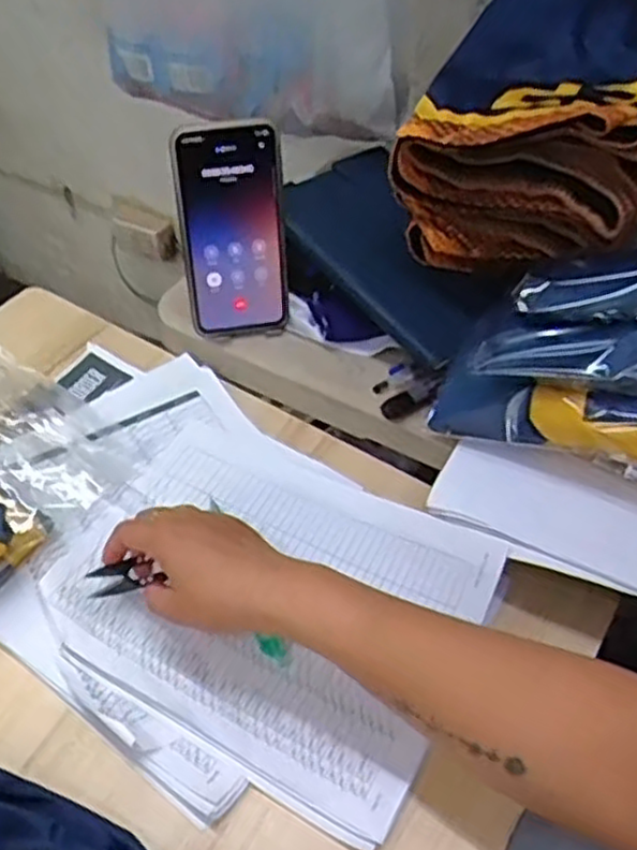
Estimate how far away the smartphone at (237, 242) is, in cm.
62.7
